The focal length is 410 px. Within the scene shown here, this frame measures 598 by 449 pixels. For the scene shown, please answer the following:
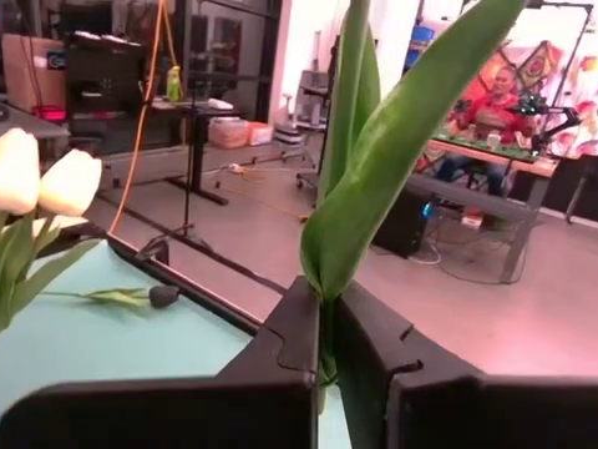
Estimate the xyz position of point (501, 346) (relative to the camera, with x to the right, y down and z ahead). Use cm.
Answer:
(111.9, 67.2, 223.4)

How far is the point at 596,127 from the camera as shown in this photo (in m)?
3.52

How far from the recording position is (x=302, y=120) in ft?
16.47

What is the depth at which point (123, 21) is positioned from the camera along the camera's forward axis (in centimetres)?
278.1

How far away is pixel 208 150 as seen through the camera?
16.348 feet

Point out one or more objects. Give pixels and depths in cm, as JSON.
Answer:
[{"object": "long green leaf", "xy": [388, 151], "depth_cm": 9.2}]

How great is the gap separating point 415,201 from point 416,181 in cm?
22.8

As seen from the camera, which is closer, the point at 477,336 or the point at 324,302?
the point at 324,302

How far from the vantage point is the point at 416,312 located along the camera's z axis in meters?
2.43

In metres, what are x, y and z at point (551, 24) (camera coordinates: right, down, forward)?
(1.952, -1.548, 3.115)

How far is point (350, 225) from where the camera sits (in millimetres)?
97

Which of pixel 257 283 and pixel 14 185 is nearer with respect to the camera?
pixel 14 185

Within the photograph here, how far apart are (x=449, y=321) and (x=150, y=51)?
7.833 feet

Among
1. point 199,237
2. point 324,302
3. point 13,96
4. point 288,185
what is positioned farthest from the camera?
point 288,185

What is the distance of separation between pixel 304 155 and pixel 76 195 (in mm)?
5169

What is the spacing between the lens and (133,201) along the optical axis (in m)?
3.23

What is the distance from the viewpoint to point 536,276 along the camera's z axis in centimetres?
317.1

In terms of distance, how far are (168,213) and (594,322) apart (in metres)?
3.06
